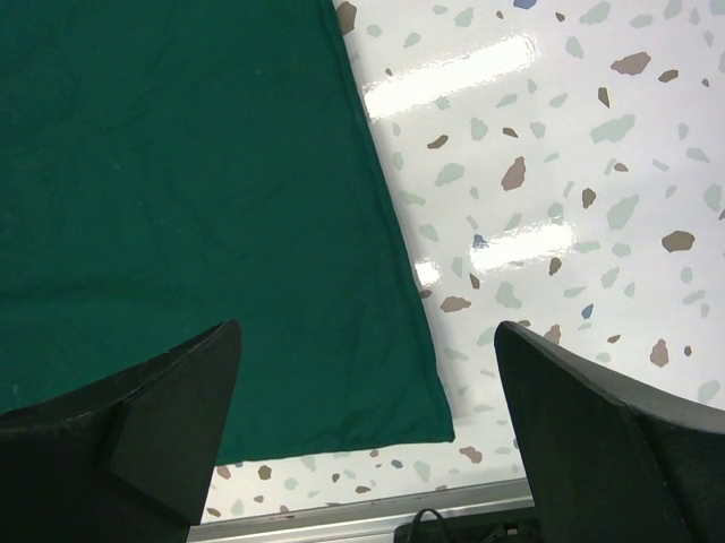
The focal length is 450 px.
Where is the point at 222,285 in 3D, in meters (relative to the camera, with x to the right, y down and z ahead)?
(-0.113, 0.005, 0.337)

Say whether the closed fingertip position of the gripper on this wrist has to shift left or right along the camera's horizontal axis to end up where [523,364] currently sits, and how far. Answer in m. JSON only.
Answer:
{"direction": "right", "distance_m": 0.044}

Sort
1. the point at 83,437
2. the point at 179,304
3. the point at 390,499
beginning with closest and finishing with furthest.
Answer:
the point at 83,437 → the point at 179,304 → the point at 390,499

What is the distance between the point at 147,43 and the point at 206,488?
0.296 m

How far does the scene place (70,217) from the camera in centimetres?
34.0

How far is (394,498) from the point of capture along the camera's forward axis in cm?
38.0

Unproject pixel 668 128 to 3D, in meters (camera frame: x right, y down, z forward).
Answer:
(0.181, -0.091, 0.268)

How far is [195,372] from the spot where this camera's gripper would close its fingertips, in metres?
0.057

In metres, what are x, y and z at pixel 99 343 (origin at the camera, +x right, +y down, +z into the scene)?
(-0.227, 0.054, 0.368)

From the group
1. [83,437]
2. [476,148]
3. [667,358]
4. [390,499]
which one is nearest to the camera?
[83,437]

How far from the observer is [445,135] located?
11.29 inches

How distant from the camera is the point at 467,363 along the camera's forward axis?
13.07 inches

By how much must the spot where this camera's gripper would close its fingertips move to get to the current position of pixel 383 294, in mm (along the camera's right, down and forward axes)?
(10, -6, 170)

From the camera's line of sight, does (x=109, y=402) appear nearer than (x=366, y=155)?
Yes

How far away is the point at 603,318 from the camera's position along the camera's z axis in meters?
0.308

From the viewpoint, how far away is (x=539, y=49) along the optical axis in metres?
0.265

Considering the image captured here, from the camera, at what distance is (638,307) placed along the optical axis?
0.302 m

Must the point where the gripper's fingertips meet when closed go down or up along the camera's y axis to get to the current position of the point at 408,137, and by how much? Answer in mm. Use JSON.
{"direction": "up", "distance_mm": 110}

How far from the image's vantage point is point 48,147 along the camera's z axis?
12.85 inches

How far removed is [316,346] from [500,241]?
155mm

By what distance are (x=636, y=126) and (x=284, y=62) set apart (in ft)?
0.732

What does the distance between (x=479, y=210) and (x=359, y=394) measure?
0.540ft

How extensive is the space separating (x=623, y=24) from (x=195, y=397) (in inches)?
11.69

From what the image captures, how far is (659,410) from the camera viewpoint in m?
0.073

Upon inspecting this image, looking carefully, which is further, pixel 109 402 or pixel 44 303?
pixel 44 303

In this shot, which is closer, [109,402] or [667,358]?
[109,402]

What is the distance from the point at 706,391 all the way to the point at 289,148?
33.9 centimetres
